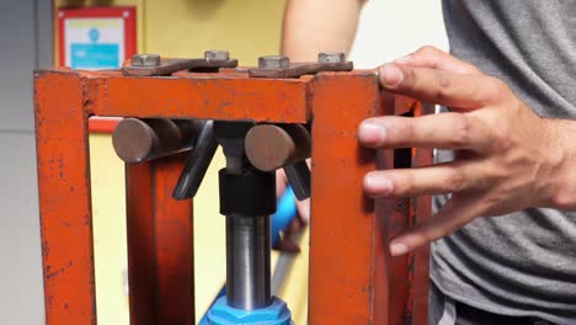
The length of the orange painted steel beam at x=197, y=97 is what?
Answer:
13.2 centimetres.
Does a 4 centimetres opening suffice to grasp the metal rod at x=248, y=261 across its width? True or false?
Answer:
True.
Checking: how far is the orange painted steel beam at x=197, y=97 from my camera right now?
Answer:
63.5 centimetres.
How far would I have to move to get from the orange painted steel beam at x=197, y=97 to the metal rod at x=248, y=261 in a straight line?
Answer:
14.3 centimetres.
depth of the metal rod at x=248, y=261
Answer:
72.6 centimetres.
